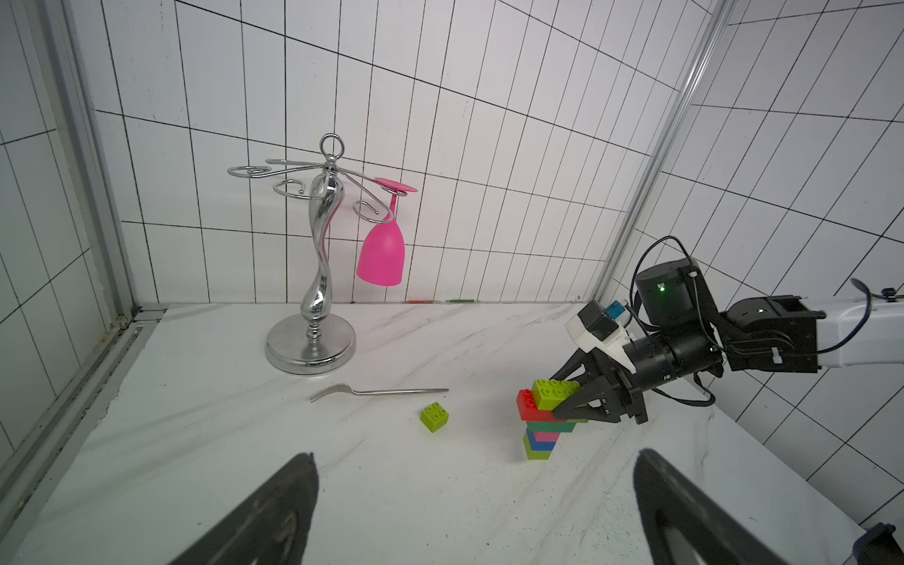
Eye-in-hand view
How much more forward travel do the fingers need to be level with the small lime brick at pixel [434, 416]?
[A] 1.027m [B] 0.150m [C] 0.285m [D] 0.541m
C
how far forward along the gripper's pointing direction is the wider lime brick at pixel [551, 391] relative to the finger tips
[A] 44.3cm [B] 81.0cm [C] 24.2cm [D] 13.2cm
C
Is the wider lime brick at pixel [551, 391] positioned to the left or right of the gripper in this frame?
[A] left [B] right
B
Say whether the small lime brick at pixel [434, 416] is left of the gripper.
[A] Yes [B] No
A
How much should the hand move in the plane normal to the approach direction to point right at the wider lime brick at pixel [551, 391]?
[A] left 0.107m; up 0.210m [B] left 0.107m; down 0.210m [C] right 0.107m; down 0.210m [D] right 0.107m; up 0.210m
C
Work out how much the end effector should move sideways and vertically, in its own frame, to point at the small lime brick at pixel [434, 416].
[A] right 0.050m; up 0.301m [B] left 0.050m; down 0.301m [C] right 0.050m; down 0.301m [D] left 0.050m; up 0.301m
B
